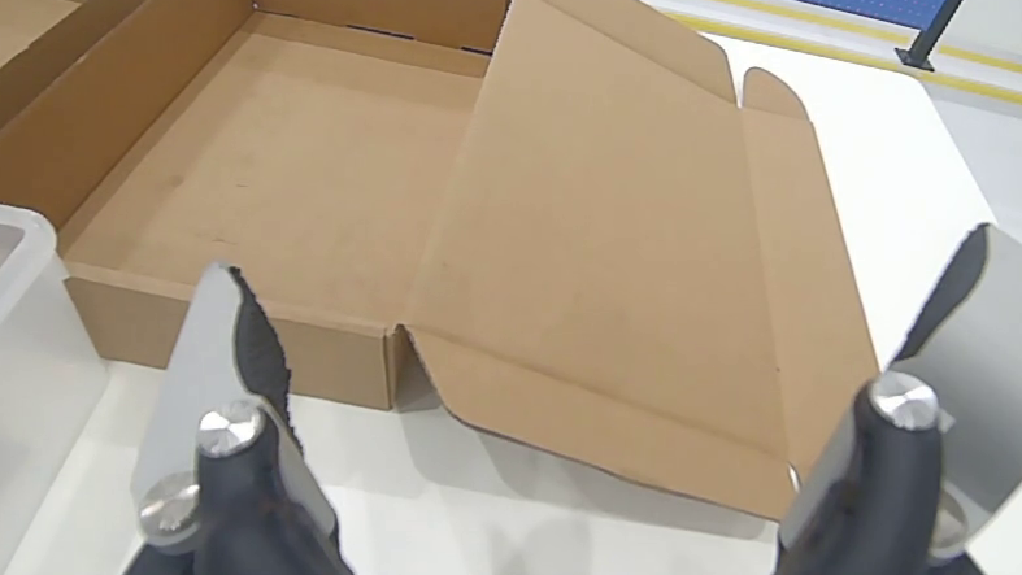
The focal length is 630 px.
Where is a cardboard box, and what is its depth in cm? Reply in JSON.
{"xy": [604, 248], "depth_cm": 33.6}
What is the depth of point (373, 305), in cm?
33.2
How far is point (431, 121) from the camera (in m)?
0.440
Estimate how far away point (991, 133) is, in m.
2.105
